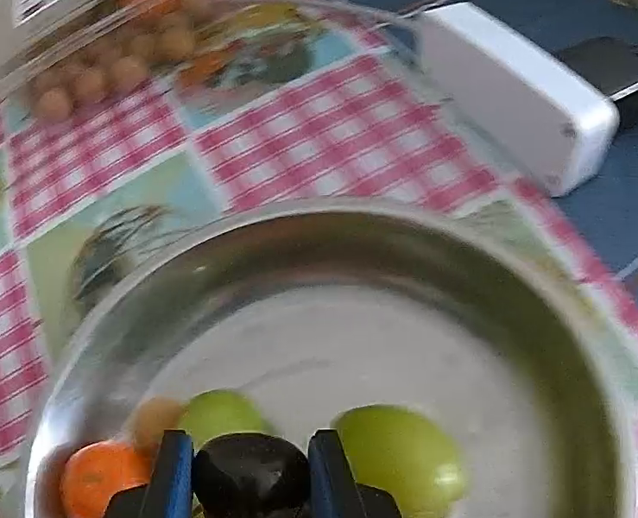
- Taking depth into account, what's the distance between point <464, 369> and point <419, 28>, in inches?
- 7.2 in
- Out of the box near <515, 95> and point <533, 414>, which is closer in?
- point <533, 414>
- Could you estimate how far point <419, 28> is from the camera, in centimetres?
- 27.0 cm
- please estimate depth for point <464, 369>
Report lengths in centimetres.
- 20.3 cm
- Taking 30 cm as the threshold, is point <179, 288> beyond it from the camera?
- nope
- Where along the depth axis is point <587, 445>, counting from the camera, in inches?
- 6.4 in
